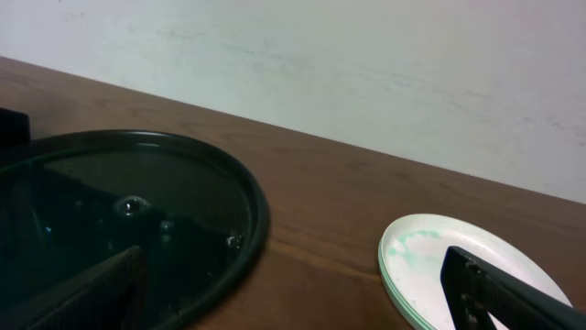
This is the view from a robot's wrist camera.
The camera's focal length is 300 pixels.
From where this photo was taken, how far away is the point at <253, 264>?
30.8 centimetres
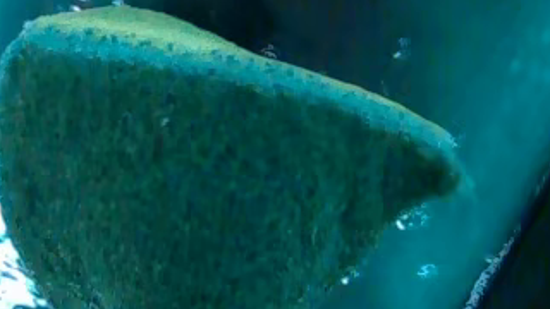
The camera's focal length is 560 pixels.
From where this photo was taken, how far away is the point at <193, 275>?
7.3 centimetres
